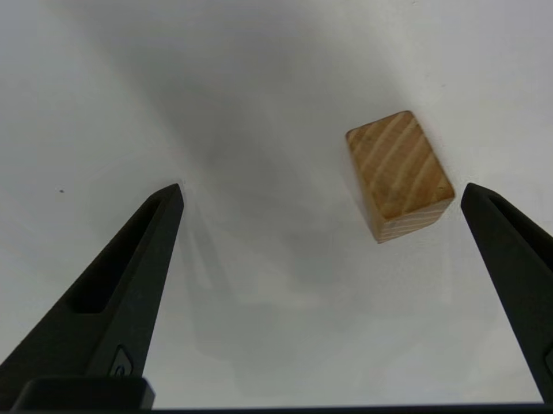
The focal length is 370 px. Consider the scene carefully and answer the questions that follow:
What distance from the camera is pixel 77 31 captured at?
0.111 m

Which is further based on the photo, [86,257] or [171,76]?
[86,257]

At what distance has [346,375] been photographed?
0.586 feet

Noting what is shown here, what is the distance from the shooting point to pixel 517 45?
0.398 feet

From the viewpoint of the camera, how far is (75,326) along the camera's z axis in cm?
7.2

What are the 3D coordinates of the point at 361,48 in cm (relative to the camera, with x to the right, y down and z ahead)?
(2.8, -5.1, 11.9)

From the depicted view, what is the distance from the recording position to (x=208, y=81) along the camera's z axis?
12.0cm

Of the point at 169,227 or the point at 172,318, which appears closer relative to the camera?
the point at 169,227

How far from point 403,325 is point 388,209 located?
3.08 inches

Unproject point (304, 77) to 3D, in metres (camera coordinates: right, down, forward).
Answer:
(0.009, -0.042, 0.121)

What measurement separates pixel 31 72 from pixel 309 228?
10.3 cm

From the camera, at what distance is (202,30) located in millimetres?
113

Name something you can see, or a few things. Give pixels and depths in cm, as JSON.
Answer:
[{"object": "wedge", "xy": [398, 176], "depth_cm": 12.1}]

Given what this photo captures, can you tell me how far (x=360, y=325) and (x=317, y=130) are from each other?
3.65 inches

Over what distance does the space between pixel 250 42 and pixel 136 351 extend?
9.2 centimetres

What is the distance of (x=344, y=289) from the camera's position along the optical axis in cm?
15.7

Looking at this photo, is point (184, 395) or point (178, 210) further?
point (184, 395)

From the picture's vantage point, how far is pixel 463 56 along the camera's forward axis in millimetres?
121
